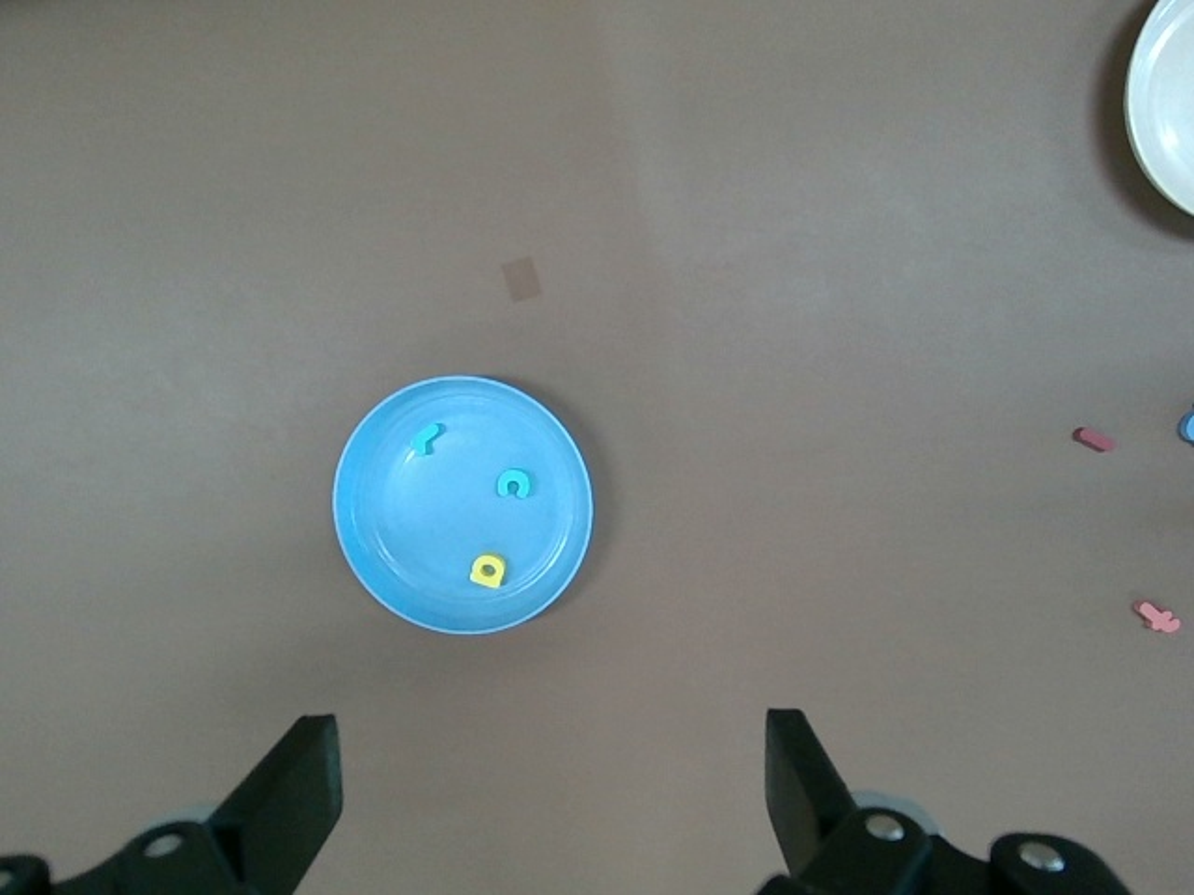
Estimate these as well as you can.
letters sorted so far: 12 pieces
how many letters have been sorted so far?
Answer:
12 pieces
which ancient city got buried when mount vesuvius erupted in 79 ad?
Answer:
pompeii was buried, along with nearby towns like herculaneum.
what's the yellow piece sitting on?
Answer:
the blue plate
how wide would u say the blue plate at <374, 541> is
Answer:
198 millimeters.
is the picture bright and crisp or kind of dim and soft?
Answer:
it's a bit dim and slightly soft, but things are still easy to make out.
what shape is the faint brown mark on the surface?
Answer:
it's roughly a tilted rectangle.
